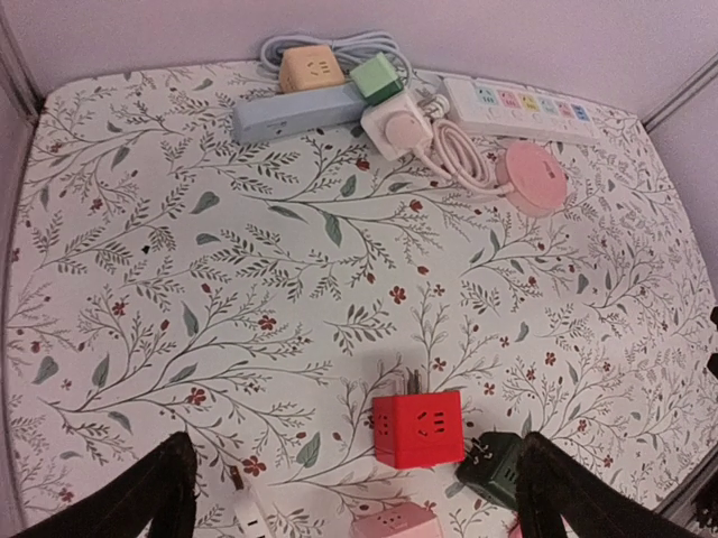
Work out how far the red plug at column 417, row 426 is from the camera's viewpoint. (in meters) about 0.271 meters
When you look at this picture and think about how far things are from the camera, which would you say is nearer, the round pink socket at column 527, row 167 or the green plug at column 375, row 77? the green plug
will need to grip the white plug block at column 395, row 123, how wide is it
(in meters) about 0.059 meters
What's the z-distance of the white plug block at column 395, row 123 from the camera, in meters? about 0.349 meters
